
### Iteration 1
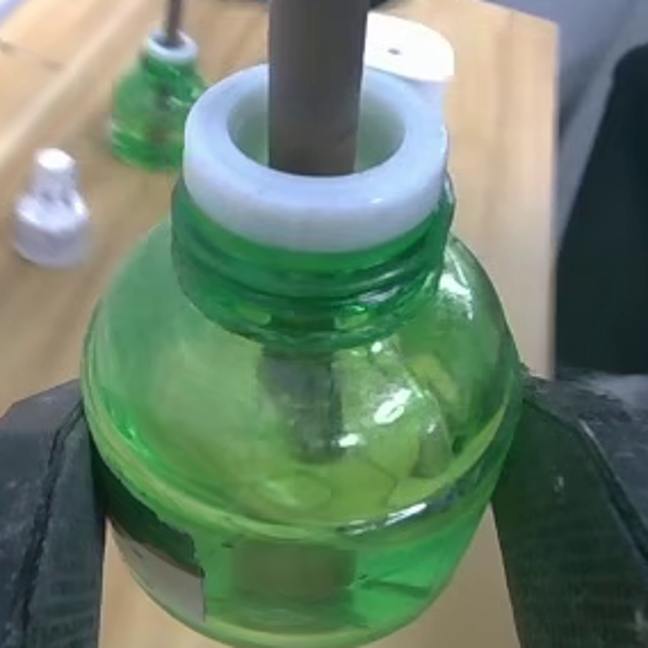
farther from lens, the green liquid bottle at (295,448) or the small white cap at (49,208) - the small white cap

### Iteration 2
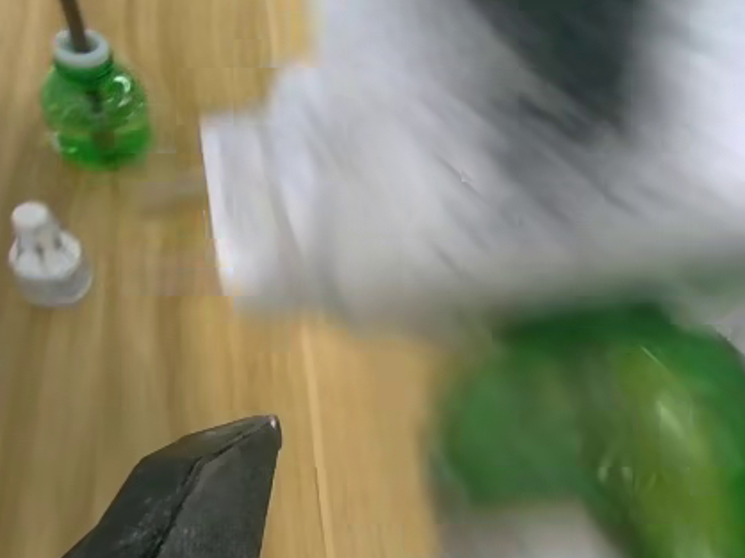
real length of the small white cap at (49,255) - 4.6 cm
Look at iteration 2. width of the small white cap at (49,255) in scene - 2.7 cm
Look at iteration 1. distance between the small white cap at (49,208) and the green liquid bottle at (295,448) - 26.9 cm
